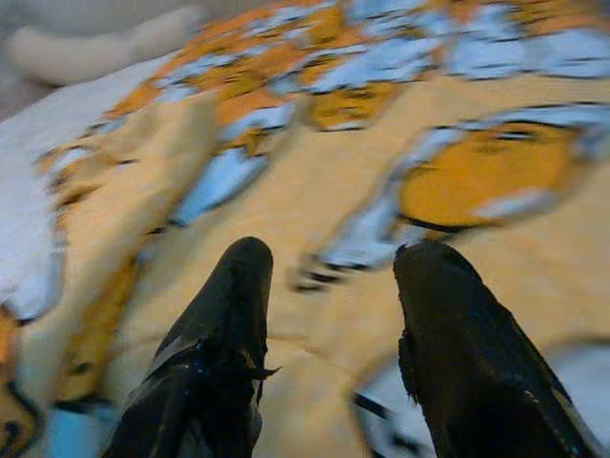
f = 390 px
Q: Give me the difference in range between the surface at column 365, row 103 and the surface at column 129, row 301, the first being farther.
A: 14.3 centimeters
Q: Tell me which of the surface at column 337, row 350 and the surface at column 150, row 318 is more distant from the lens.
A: The surface at column 150, row 318
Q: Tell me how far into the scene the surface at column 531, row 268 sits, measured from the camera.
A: 22.7 centimeters
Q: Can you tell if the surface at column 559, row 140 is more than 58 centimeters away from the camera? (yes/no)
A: No
